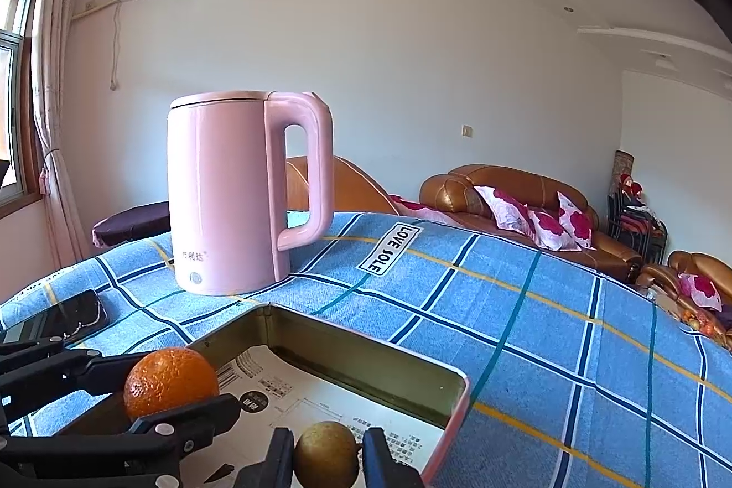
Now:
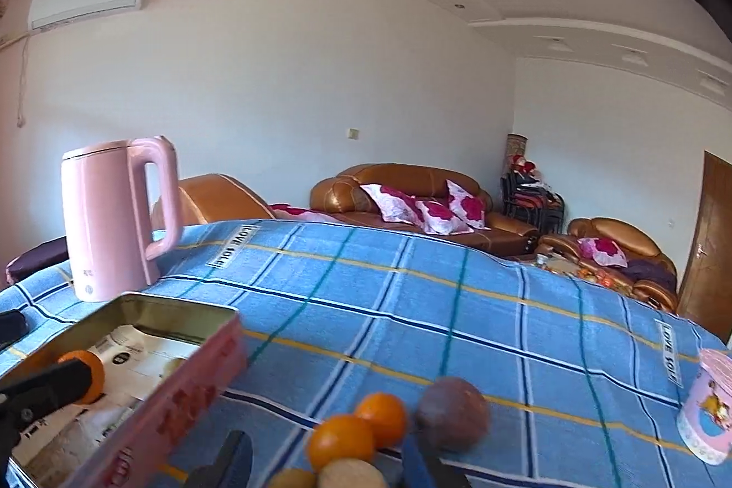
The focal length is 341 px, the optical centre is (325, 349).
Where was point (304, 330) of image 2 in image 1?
[504, 393]
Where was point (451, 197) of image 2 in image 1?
[561, 211]
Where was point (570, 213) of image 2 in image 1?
[670, 244]
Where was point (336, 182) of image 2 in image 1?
[449, 179]
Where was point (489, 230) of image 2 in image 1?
[595, 251]
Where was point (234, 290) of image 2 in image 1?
[402, 313]
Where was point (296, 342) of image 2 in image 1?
[501, 413]
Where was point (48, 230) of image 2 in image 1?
[143, 195]
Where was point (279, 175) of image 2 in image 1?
[390, 164]
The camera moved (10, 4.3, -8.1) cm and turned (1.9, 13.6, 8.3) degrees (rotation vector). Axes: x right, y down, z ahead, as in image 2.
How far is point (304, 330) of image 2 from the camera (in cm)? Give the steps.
Match in image 1: (504, 393)
Lens distortion: too large to triangulate
Depth by eye ~ 32.6 cm
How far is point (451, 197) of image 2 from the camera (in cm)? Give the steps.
Match in image 1: (561, 211)
Lens distortion: too large to triangulate
Depth by eye ~ 268.0 cm
